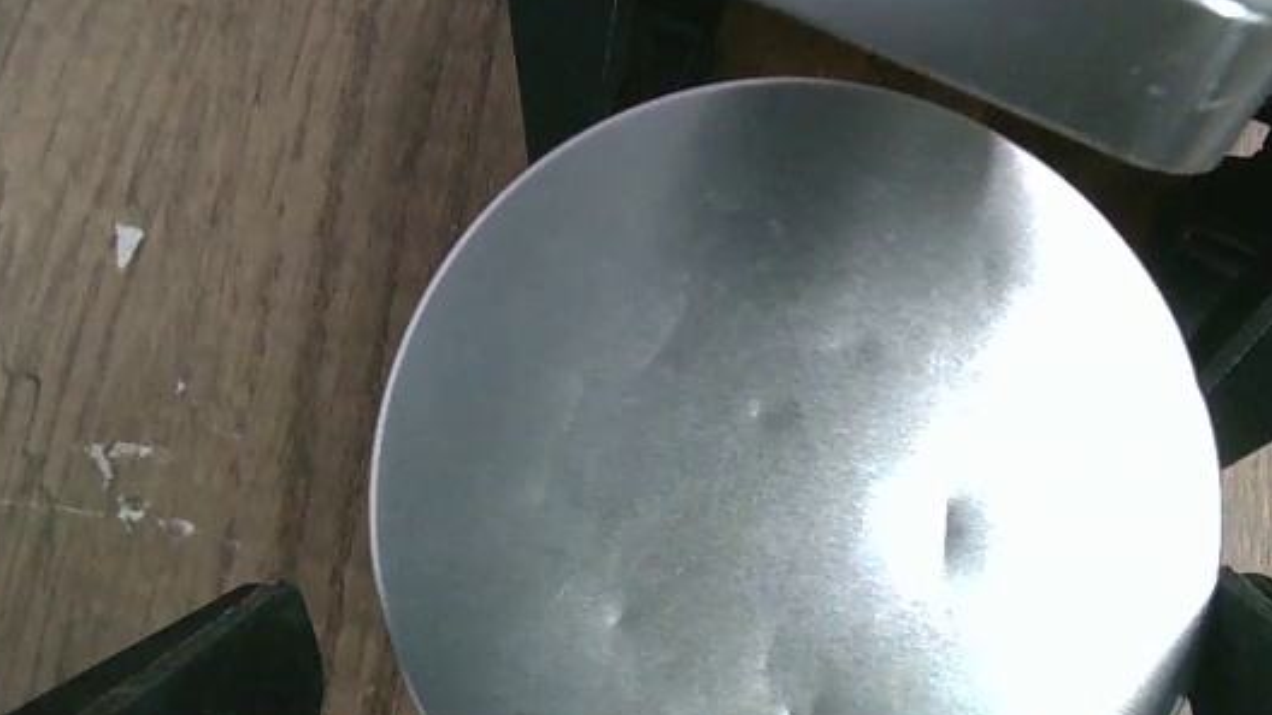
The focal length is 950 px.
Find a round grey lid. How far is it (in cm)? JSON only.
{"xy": [798, 468], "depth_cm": 9.1}
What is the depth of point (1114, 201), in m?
0.16
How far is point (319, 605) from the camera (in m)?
0.15
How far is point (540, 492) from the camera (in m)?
0.09
